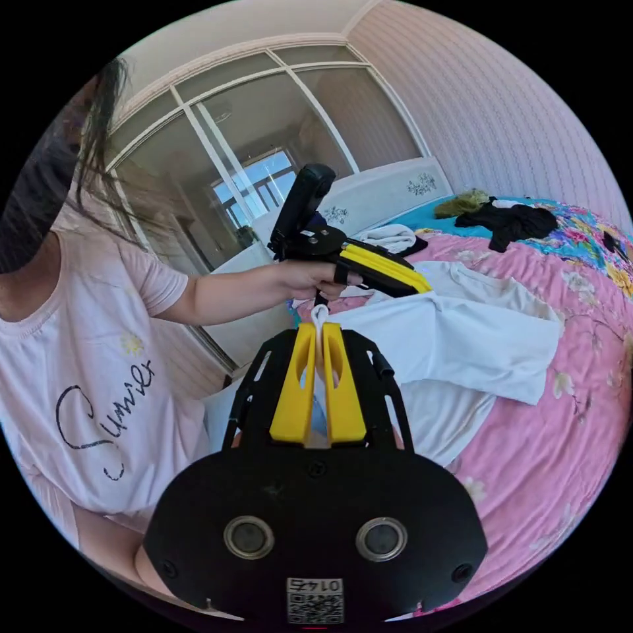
In camera coordinates, pixel (300, 250) has a depth of 199mm.
The z-distance from the camera to pixel (459, 221) is 757mm.
The scene depth at pixel (252, 415) is 63mm.
Pixel (418, 179) lies at roughly 1258mm from the camera.
When pixel (317, 270) and pixel (248, 190) are compared by camera distance, the farther is pixel (248, 190).
The scene depth at pixel (426, 193) is 1311mm.
The estimated distance from pixel (300, 250) to pixel (317, 270) is 30mm.
